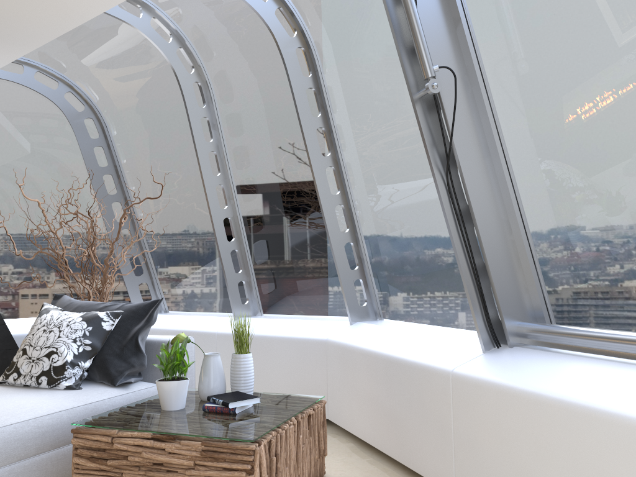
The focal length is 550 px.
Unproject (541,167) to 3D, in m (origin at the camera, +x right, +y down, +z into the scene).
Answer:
(1.00, -0.32, 2.45)

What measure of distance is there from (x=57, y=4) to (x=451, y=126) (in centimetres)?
274

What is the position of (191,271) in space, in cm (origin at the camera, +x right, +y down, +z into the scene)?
(-127, 33, 553)

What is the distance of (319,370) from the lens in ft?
13.3

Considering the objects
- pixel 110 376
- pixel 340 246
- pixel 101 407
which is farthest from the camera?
pixel 340 246

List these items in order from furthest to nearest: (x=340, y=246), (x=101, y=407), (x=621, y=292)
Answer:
(x=340, y=246), (x=101, y=407), (x=621, y=292)

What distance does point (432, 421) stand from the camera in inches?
108

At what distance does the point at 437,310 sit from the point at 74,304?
8.21ft

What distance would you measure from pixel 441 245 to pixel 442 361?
82cm

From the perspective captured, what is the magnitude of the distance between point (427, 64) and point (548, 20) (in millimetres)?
529

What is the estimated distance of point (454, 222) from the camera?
266cm

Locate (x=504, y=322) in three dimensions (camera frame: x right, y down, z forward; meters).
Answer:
(0.89, 0.40, 2.62)

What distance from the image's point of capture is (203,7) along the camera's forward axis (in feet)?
13.8

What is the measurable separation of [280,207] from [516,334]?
2.51 meters

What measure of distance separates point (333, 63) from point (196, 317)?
274 cm

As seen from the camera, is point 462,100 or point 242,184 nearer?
point 462,100

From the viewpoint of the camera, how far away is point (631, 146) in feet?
6.70

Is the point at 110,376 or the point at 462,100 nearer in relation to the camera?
the point at 462,100

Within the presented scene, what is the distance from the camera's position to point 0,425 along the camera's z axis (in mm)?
2613

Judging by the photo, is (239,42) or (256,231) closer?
(239,42)

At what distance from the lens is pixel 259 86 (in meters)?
4.48

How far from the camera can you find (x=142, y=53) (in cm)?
487

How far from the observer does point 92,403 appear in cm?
309
